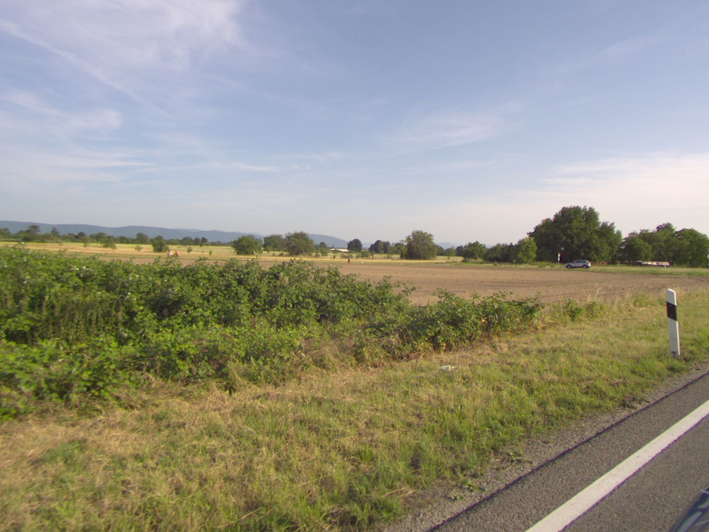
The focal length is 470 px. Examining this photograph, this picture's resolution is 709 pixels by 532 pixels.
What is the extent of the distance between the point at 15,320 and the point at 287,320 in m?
6.13

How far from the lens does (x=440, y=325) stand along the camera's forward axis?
9300 mm

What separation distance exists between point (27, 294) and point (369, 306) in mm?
9218

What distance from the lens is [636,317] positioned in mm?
13654

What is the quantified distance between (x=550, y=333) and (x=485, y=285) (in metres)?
23.2

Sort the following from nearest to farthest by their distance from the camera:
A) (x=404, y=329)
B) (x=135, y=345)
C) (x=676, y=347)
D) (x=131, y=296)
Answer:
1. (x=676, y=347)
2. (x=404, y=329)
3. (x=135, y=345)
4. (x=131, y=296)

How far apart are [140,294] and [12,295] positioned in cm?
389

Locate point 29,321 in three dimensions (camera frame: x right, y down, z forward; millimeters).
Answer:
(-7756, 1267, 10959)

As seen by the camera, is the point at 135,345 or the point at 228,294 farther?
the point at 228,294

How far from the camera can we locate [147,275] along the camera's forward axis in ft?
41.8

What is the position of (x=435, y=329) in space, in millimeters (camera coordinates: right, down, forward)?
(1567, 1183, 9157)

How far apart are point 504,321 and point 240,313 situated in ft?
19.9

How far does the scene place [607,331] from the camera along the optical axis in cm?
993

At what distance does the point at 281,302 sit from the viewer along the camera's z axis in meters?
11.9

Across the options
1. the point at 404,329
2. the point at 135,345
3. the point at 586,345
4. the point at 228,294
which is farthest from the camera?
the point at 228,294

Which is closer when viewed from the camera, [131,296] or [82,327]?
[82,327]

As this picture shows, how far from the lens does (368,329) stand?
885cm

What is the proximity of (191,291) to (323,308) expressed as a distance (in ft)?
11.7

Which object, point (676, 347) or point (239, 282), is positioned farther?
point (239, 282)

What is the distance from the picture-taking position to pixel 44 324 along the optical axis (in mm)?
10603

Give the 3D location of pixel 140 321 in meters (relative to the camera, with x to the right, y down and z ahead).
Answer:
(-4.84, 1.21, 10.49)

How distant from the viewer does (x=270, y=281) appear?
1441 cm

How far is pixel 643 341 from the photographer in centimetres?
884
